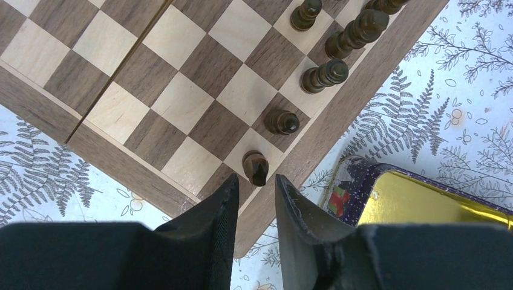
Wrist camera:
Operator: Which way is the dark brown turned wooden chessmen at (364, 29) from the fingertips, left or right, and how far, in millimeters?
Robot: right: 54 mm
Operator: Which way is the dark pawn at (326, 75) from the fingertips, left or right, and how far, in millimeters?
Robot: right: 36 mm
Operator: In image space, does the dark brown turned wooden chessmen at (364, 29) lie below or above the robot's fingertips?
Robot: above
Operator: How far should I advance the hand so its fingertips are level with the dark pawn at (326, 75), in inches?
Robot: 1.4 in
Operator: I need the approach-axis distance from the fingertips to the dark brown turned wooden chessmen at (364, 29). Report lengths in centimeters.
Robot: 4.9 cm
